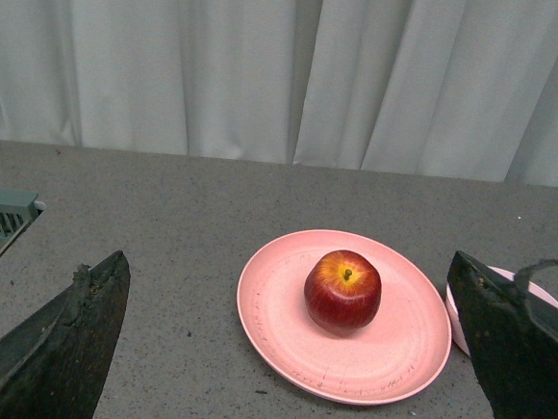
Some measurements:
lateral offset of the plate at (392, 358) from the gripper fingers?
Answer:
Should be 5.3 inches right.
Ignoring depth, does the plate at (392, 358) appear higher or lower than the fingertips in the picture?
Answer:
The plate at (392, 358) is lower in the picture.
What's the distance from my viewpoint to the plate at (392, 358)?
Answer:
About 15.3 inches from the camera.
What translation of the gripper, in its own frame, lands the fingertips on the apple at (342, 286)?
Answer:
That's 3.2 inches right, 7.9 inches down and 7.9 inches forward.
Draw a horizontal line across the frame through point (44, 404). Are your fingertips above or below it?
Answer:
In the frame, the fingertips are above point (44, 404).
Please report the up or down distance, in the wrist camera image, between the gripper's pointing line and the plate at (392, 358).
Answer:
About 10.8 inches down.
